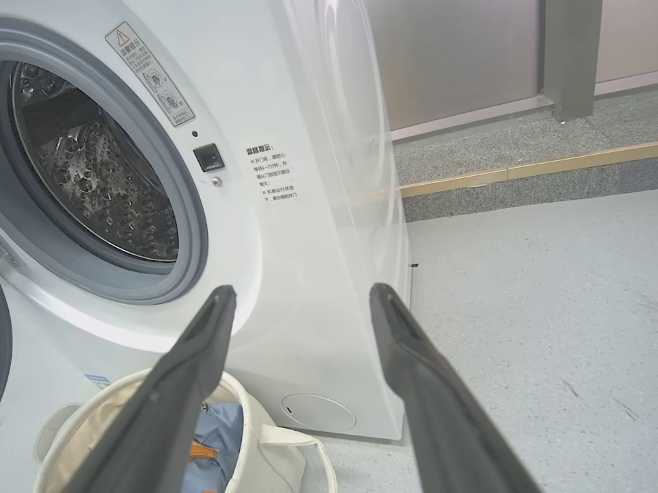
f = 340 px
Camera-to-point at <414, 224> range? Approximately 991 millimeters.
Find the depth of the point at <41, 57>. 262 millimeters or so.
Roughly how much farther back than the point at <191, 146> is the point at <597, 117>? 673 millimeters.
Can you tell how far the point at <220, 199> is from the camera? Roughly 322 millimeters from the viewpoint.
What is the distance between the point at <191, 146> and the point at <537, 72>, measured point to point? Somewhere around 1134 millimeters.
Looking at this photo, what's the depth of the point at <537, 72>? Around 1035 millimeters.
